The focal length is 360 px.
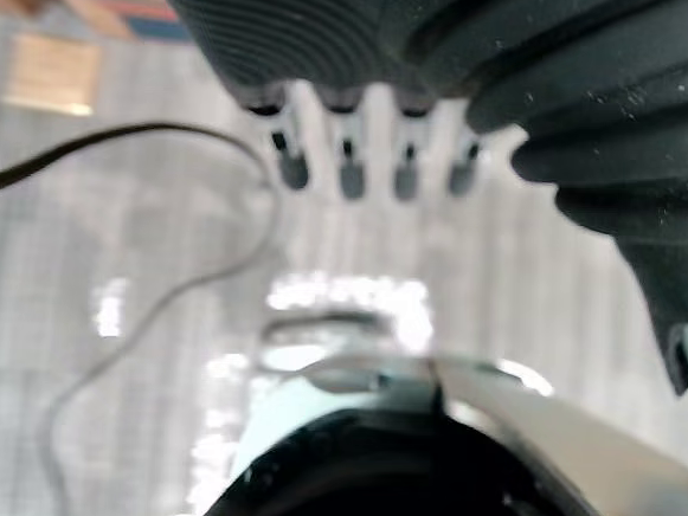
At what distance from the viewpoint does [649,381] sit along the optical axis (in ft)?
2.197

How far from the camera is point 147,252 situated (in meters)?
0.554

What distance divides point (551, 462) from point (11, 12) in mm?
820

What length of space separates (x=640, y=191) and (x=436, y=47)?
45 mm

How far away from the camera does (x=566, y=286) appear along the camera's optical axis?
64.7 cm

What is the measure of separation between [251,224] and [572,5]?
55.7cm

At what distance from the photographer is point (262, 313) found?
56.9 centimetres

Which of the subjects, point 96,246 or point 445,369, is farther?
point 96,246

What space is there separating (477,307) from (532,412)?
22.48 inches

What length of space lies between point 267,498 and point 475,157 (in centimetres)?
13.9

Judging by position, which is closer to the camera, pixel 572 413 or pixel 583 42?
pixel 583 42

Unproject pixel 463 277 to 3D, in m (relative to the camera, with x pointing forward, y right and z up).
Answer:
(0.619, 0.211, -0.034)

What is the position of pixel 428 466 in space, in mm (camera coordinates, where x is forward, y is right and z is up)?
(88, 21, -52)

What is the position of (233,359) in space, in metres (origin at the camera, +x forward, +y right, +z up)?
(0.560, -0.168, -0.156)

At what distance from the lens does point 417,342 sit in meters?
0.603

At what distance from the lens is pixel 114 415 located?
0.535 metres

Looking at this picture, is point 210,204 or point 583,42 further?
point 210,204

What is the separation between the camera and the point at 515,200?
639 millimetres

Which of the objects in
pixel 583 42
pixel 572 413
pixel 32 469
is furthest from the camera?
pixel 32 469

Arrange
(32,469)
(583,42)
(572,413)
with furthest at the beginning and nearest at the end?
(32,469) → (572,413) → (583,42)

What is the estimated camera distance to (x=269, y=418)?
176 millimetres

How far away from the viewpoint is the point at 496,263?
629 mm

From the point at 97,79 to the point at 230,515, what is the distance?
650 mm
